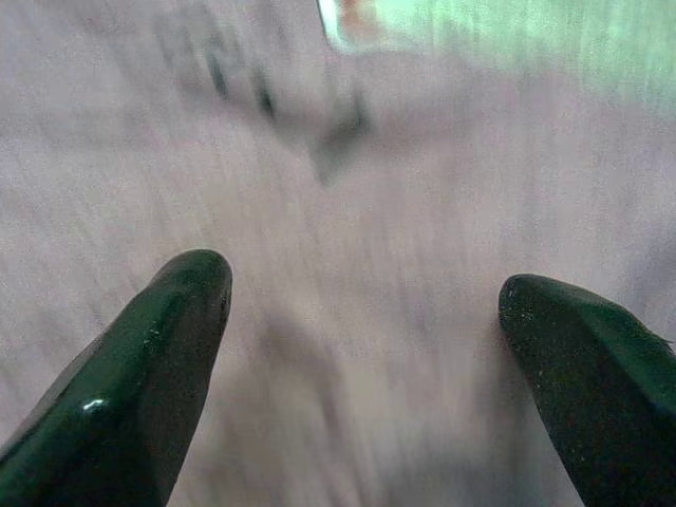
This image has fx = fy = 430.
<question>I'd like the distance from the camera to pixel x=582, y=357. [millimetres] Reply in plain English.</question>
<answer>By my estimate, pixel x=582, y=357 is 71 millimetres from the camera.</answer>
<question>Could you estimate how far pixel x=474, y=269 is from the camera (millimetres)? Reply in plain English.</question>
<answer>Relative to the camera, pixel x=474, y=269 sits at a depth of 121 millimetres.</answer>
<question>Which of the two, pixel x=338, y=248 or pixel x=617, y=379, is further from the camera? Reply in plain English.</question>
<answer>Ranking pixel x=338, y=248 and pixel x=617, y=379 by depth, the farther comes out as pixel x=338, y=248.</answer>
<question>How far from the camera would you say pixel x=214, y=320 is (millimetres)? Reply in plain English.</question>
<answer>The distance between the camera and pixel x=214, y=320 comes out to 90 millimetres.</answer>
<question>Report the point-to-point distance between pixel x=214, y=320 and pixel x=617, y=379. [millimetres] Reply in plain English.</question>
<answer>The Euclidean distance from pixel x=214, y=320 to pixel x=617, y=379 measures 73 millimetres.</answer>
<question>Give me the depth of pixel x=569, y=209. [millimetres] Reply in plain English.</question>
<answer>Measured from the camera, pixel x=569, y=209 is 123 millimetres away.</answer>
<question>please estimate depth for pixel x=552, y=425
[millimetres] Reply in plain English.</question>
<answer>The photo places pixel x=552, y=425 at a depth of 81 millimetres.</answer>
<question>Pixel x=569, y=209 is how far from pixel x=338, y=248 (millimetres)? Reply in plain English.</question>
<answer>The Euclidean distance from pixel x=338, y=248 to pixel x=569, y=209 measures 69 millimetres.</answer>
